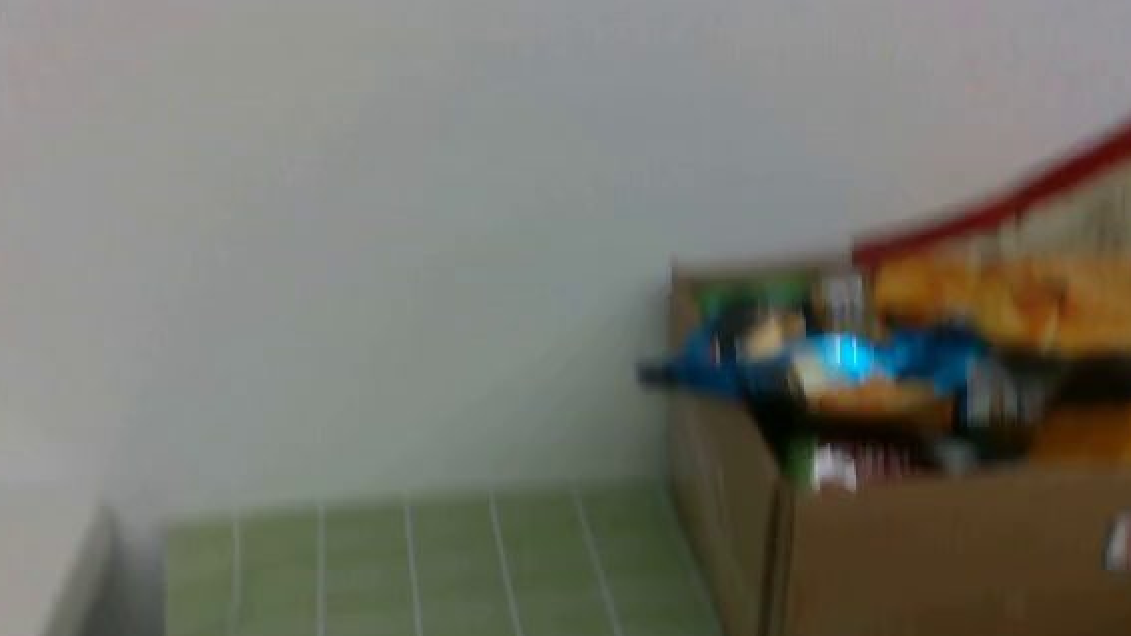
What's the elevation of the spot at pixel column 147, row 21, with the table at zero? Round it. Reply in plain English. The spot at pixel column 147, row 21 is 28 centimetres above the table.
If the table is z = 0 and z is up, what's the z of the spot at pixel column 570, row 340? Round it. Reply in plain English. Measured up from the table, the spot at pixel column 570, row 340 is at 10 centimetres.
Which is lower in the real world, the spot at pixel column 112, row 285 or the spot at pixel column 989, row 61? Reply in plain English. The one that's lower is the spot at pixel column 112, row 285.
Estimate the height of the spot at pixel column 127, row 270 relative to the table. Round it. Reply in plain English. Measured up from the table, the spot at pixel column 127, row 270 is at 16 centimetres.
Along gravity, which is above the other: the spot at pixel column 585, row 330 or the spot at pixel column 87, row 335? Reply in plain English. Of the spot at pixel column 585, row 330 and the spot at pixel column 87, row 335, the spot at pixel column 87, row 335 is higher.
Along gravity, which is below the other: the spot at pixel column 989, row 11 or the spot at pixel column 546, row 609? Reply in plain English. Of the spot at pixel column 989, row 11 and the spot at pixel column 546, row 609, the spot at pixel column 546, row 609 is lower.
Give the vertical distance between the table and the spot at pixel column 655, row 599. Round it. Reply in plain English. Measured up from the table, the spot at pixel column 655, row 599 is at 0 centimetres.
